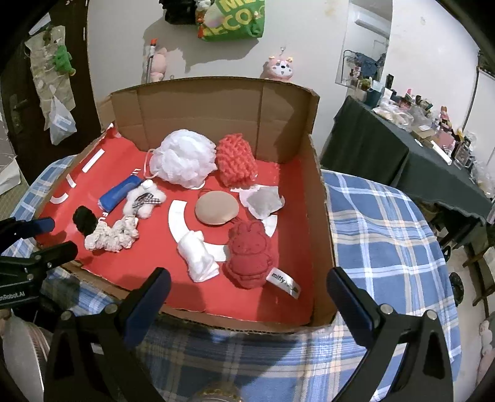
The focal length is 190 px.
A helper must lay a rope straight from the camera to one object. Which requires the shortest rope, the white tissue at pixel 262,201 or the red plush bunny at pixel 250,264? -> the red plush bunny
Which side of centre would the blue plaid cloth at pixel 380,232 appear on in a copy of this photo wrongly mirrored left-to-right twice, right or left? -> right
